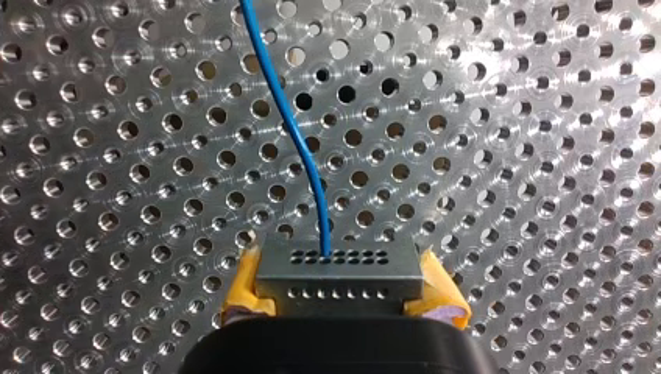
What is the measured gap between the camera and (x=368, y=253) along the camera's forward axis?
132mm

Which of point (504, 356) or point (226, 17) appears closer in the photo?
point (226, 17)

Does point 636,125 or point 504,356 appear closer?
point 636,125

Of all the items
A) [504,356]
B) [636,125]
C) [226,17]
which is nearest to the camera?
[226,17]

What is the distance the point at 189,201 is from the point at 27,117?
0.257 ft

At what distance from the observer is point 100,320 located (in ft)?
0.769

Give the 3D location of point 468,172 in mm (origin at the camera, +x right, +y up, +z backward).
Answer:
(66, 14, -227)

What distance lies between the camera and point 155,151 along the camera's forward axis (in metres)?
0.218

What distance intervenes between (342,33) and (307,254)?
0.118m

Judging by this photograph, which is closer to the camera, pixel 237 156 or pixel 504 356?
pixel 237 156

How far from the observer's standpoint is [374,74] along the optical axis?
0.213 meters

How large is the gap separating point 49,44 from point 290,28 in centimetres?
10.4

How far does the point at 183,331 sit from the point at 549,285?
190 millimetres

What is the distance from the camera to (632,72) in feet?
0.722

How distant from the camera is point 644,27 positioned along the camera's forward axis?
0.215 metres

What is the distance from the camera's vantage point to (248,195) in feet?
0.734

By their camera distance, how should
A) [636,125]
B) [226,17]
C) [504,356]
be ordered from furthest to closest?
[504,356]
[636,125]
[226,17]

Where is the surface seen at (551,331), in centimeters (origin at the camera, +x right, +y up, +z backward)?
(11.6, -7.0, -25.1)

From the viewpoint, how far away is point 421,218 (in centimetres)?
23.1

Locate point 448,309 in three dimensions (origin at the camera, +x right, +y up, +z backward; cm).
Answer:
(2.9, -2.8, -12.0)

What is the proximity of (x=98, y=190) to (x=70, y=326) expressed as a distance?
72 mm

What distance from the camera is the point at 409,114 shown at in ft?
0.718

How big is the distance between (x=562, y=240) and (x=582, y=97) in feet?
0.233
